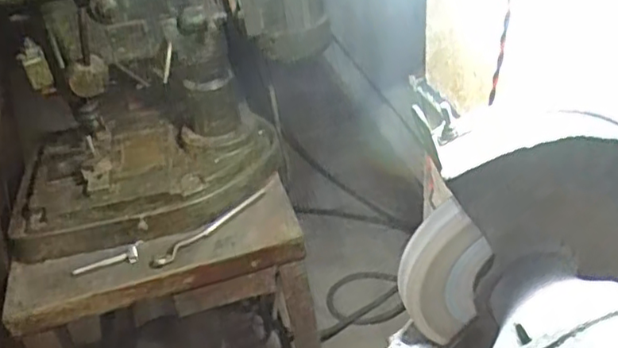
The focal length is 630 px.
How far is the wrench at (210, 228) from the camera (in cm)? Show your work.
Edges: (153, 267), (269, 185)
Physical size across the line of sight ≈ 25.3 cm
Apparent size = √((269 - 153)² + (267 - 185)²) = 142 px
Depth = focal length · physical size / apparent size = 630 · 25.3 / 142 = 112.2 cm
